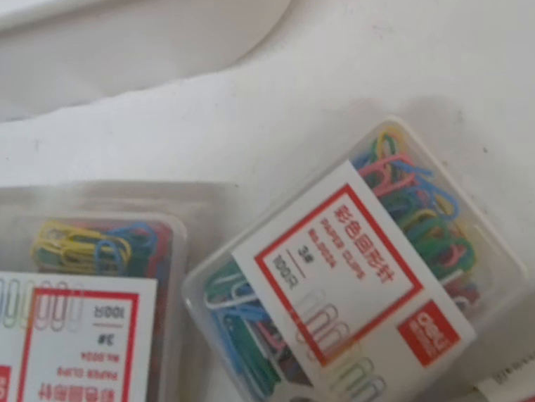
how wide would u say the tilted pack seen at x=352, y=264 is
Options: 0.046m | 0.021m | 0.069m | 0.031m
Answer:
0.069m
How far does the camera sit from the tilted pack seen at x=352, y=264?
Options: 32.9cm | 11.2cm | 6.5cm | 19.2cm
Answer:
11.2cm
